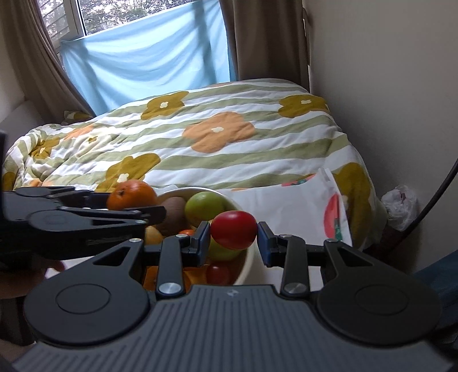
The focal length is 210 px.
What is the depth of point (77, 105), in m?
1.357
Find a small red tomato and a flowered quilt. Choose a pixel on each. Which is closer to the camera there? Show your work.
Small red tomato: at (232, 229), depth ~ 13.0 cm
Flowered quilt: at (260, 132), depth ~ 80.6 cm
Compare the depths: 13.0 < 80.6
Answer: small red tomato
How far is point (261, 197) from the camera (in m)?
0.342
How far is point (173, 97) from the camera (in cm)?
114.6
